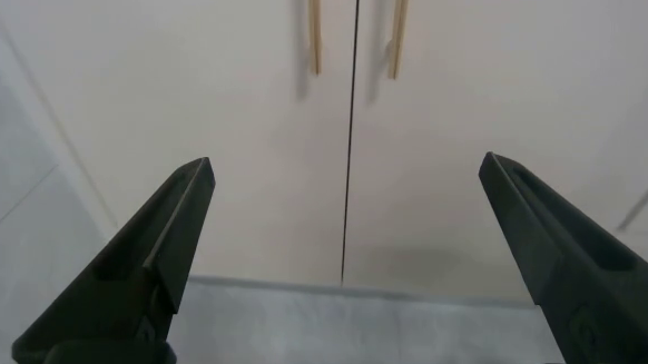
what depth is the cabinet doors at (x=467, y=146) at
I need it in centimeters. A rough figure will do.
46
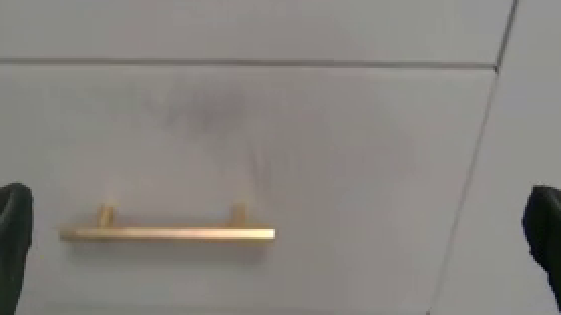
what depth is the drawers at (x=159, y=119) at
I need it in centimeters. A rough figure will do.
41
